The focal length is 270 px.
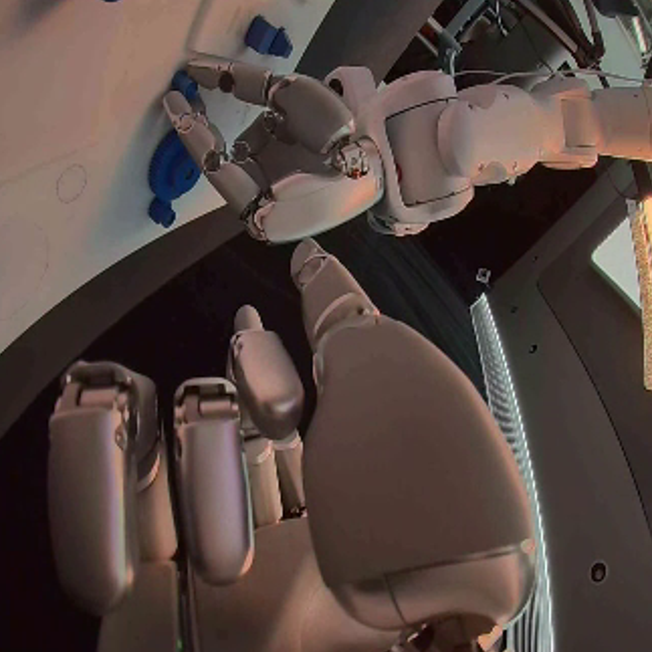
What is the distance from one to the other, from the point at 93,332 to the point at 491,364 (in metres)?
2.72

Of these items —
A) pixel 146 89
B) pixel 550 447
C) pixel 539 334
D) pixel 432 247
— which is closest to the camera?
pixel 146 89

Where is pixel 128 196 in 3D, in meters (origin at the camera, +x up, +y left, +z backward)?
(0.091, 0.167, -0.188)

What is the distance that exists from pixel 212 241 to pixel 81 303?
248 mm

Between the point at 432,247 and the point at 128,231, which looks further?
the point at 432,247

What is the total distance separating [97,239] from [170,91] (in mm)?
113

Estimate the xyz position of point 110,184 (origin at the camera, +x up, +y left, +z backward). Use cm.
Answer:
(9.1, 16.4, -16.2)

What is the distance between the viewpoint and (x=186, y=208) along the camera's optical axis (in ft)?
0.95

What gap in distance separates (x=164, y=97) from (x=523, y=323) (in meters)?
2.77

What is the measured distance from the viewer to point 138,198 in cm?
20.1

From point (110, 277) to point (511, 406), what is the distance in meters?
2.45

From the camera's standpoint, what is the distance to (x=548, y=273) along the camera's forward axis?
2.08 m

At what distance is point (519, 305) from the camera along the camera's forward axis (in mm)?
2257

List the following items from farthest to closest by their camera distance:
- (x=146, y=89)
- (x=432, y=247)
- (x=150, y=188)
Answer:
1. (x=432, y=247)
2. (x=150, y=188)
3. (x=146, y=89)

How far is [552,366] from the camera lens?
1.70 metres

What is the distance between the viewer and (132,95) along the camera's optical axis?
0.434 ft

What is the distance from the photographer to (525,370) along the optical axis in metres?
1.91

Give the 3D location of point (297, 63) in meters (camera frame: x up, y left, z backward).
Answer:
(0.257, 0.034, -0.277)

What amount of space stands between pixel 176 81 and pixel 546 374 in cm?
245.6

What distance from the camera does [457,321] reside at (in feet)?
7.60

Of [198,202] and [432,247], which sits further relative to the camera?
[432,247]

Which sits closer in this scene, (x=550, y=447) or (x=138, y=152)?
(x=138, y=152)

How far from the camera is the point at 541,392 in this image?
5.523 ft
